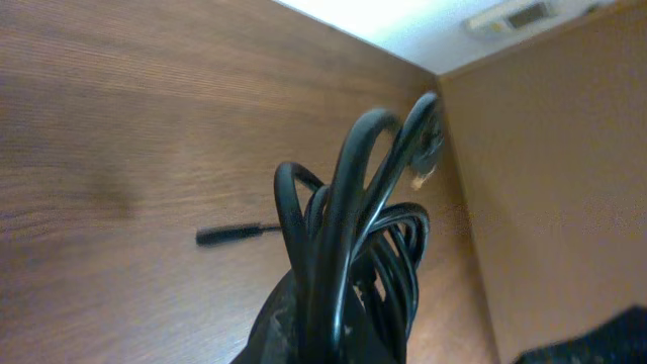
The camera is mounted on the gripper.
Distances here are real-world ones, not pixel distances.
Distance (point (585, 114), point (88, 29)): 82.6cm
Distance (point (488, 92), point (507, 109)): 6.0cm
Distance (point (87, 310), point (43, 282)): 3.2cm
point (88, 29) z distance from camera: 24.9cm
measured depth of point (507, 109): 75.0cm
